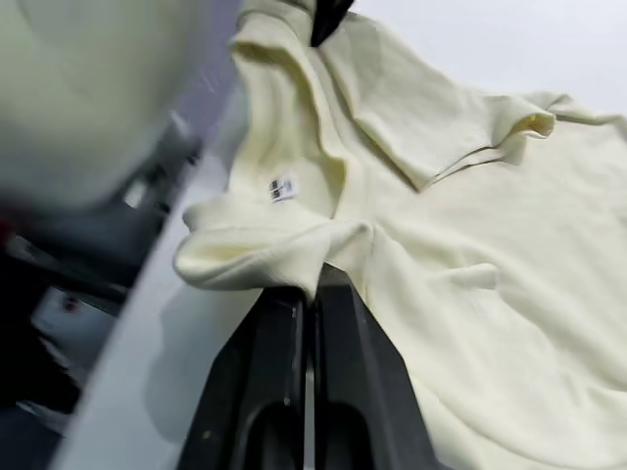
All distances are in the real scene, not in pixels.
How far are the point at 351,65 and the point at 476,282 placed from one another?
0.464 ft

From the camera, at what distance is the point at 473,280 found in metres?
0.144

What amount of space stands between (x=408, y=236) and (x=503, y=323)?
0.060 m

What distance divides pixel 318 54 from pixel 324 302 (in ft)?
0.525

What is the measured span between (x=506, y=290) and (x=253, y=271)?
0.141 metres

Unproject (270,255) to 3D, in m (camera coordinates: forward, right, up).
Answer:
(0.071, -0.010, -0.001)

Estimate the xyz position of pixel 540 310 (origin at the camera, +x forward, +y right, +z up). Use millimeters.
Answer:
(151, 115, -30)

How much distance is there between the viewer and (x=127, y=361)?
0.119 metres

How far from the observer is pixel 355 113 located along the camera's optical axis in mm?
174

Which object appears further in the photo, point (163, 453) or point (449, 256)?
point (449, 256)

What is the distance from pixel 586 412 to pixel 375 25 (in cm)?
23.0

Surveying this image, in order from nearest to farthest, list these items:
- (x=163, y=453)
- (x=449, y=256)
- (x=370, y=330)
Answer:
(x=370, y=330) → (x=163, y=453) → (x=449, y=256)

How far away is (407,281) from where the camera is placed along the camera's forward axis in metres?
0.126

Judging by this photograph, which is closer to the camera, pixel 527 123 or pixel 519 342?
pixel 519 342

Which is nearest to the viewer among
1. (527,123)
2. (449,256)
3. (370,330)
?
(370,330)

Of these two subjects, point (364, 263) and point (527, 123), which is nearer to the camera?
point (364, 263)

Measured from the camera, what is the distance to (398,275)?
12.6 centimetres

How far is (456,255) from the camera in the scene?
150 mm

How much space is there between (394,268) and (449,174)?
89mm

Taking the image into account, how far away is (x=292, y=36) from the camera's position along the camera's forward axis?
150mm

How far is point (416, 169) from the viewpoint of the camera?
0.561ft

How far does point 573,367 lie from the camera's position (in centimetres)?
14.1

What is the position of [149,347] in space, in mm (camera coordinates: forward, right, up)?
(122, -67, -39)
